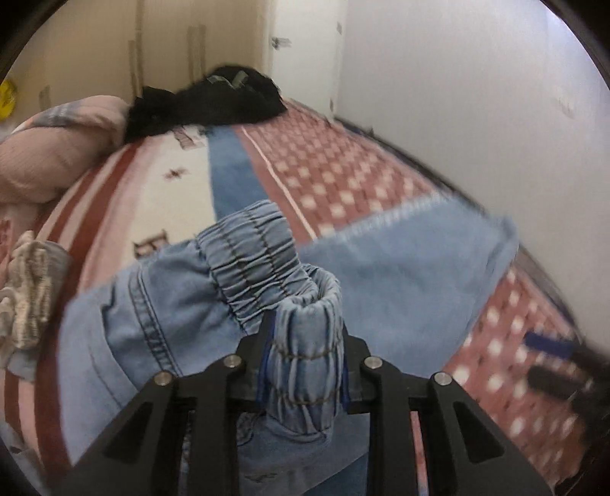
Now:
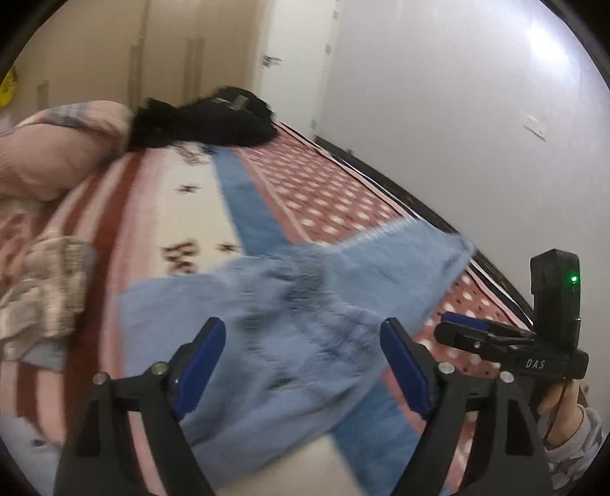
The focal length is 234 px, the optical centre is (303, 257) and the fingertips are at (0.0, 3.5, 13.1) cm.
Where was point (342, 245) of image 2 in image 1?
[351, 231]
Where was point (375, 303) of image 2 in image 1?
[391, 317]
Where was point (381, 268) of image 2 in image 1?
[402, 263]
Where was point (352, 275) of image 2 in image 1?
[362, 274]
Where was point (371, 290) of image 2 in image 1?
[387, 298]
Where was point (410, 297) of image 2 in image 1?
[443, 307]
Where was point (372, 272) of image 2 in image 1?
[390, 271]
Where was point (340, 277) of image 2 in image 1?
[345, 277]
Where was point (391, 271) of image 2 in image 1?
[416, 269]
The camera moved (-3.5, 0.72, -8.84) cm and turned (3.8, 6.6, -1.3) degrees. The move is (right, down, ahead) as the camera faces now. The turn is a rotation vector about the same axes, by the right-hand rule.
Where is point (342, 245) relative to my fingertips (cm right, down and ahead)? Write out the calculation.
In image 1: (351, 231)
Lens distortion: small
Without the rotation = (351, 231) rotated by (-3.8, -6.6, 1.3) degrees = (324, 248)
Shift in x = 324 - 342 = -18 px
Pixels from centre = 324 - 303 = 21 px
Depth = (focal length * move right - pixels from centre * move ahead) / shift = (234 * (-3.5) - 21 * (-8.84)) / (-18) = (-819 - (-185.64)) / (-18) = -633.36 / (-18) = 35.2 cm
Right of the camera = (x - centre x) * depth / focal length = (342 - 303) * 35.2 / 234 = 5.9 cm
Down from the camera = (y - centre y) * depth / focal length = (245 - 257) * 35.2 / 234 = -1.8 cm
Offset = (right, down, depth) - fingertips = (5.9, -1.8, 35.2) - (0.0, 3.5, 13.1) = (5.9, -5.3, 22.1) cm
Would closing now pinch that exact spot? no
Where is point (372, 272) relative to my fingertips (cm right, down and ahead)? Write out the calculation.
In image 1: (390, 271)
Lens distortion: small
Without the rotation = (390, 271) rotated by (-3.8, -6.6, 1.3) degrees = (360, 288)
Shift in y = 288 - 272 = 16 px
Pixels from centre = 288 - 257 = 31 px
Depth = (focal length * move down - pixels from centre * move ahead) / shift = (234 * 0.72 - 31 * (-8.84)) / 16 = (168.48 - (-274.04)) / 16 = 442.52 / 16 = 27.7 cm
Right of the camera ~ 8.4 cm
Down from the camera ~ 1.9 cm
Offset = (right, down, depth) - fingertips = (8.4, 1.9, 27.7) - (0.0, 3.5, 13.1) = (8.4, -1.6, 14.6) cm
Would closing now pinch that exact spot? no
